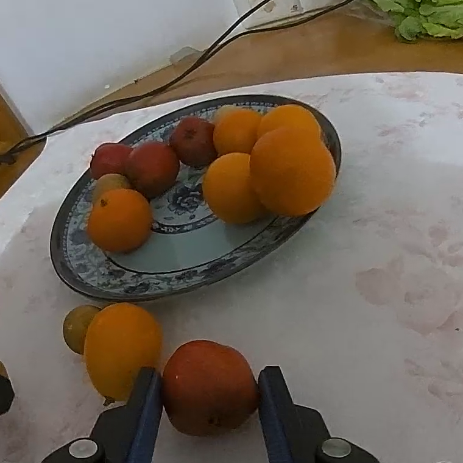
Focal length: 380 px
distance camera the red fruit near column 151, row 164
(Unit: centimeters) 20
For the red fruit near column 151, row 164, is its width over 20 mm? Yes.
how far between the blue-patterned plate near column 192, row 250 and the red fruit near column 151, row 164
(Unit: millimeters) 59
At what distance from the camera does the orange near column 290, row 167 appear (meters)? 0.13
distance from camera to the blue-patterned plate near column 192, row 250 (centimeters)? 18
